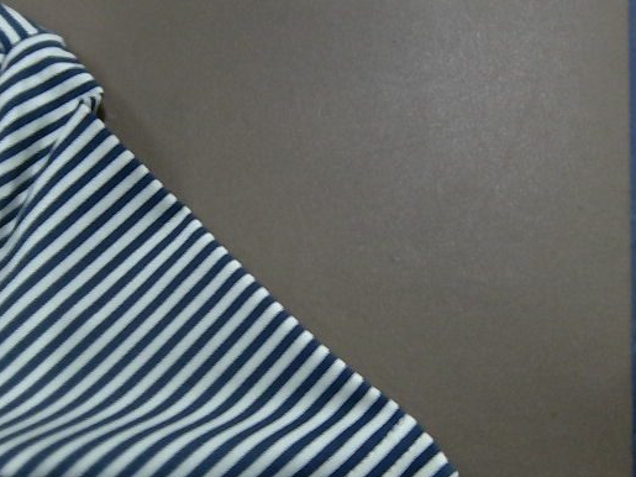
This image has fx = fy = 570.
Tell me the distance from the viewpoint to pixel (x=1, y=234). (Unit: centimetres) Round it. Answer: 18 centimetres.
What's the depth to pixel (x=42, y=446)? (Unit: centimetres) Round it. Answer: 16 centimetres.
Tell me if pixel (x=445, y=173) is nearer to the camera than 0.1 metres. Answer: No.
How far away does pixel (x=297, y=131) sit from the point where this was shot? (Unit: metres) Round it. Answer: 0.19 metres.
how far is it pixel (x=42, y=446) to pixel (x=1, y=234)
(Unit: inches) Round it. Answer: 3 inches.
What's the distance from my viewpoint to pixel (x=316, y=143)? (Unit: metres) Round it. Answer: 0.19 metres.
